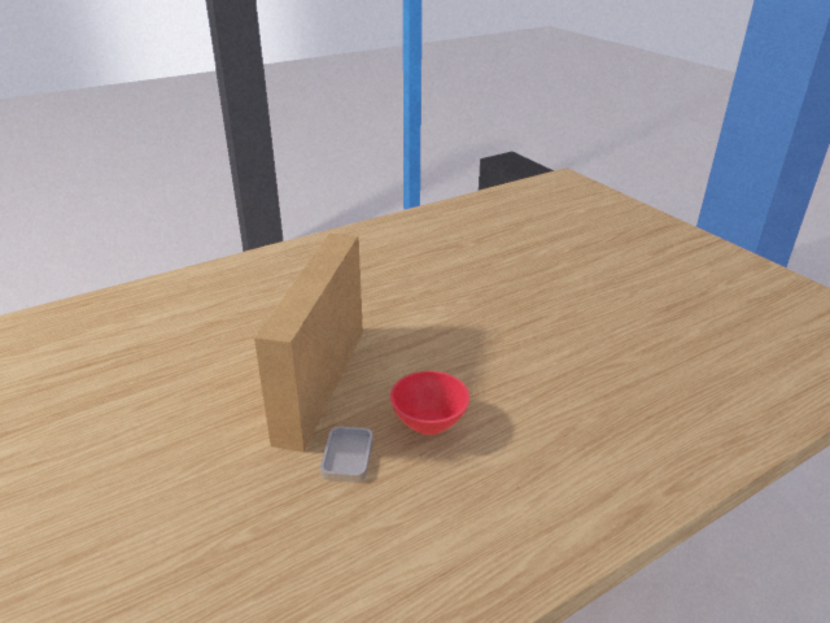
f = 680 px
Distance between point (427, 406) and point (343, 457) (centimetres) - 12.5 centimetres
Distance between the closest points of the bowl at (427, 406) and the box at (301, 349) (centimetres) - 8.4 centimetres
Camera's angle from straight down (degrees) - 57°
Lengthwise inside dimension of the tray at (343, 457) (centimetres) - 6.7 centimetres
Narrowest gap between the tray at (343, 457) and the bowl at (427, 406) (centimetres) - 3.6 centimetres
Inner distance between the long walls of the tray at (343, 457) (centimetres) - 4.4 centimetres
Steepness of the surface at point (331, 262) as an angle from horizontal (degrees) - 1°
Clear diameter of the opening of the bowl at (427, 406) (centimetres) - 8.5 centimetres
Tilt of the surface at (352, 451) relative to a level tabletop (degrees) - 0°
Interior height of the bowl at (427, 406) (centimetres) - 3.9 centimetres
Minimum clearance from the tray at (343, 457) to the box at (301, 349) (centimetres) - 2.3 centimetres
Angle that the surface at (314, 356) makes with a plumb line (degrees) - 0°
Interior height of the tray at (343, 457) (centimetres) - 0.8 centimetres
